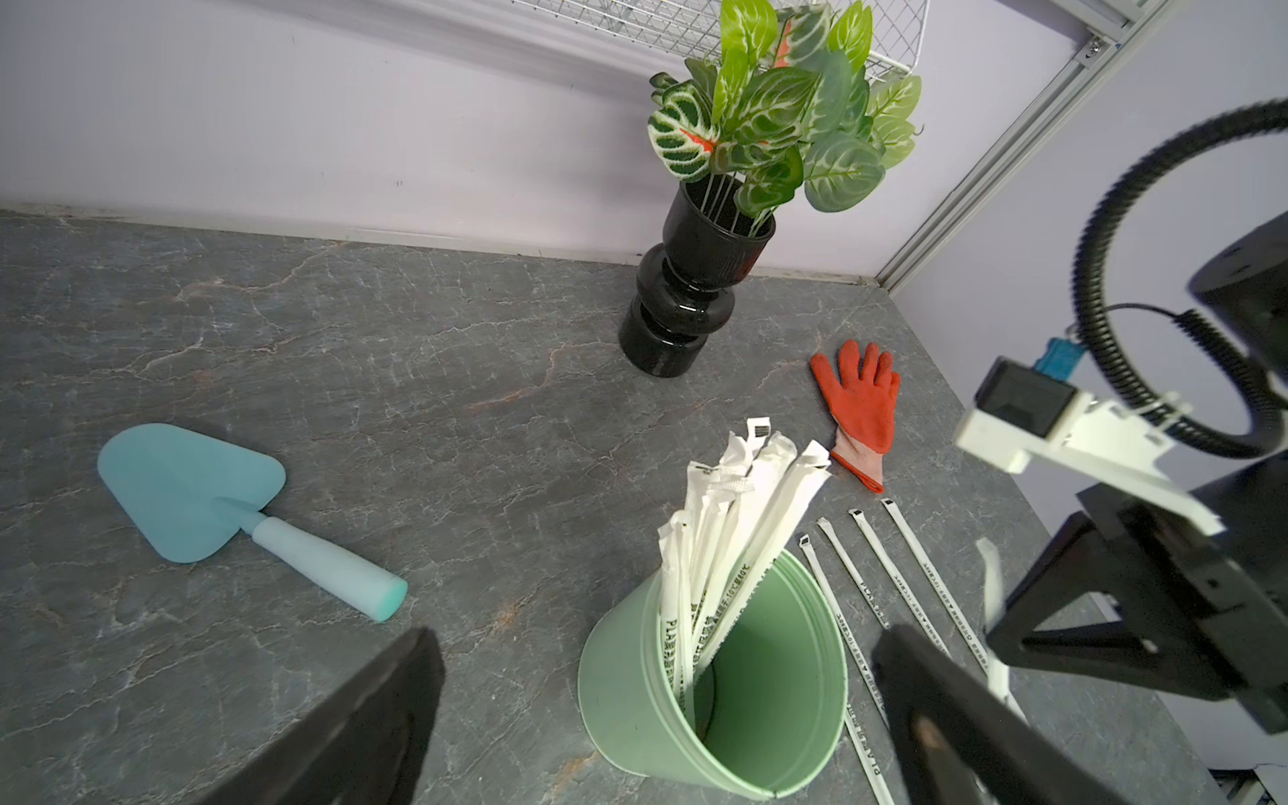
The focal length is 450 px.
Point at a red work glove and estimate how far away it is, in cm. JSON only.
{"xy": [861, 398], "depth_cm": 58.2}
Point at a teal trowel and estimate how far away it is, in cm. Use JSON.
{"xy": [190, 484], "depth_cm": 29.6}
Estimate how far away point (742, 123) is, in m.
0.282
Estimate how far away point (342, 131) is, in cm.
40.9
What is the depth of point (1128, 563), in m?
0.184
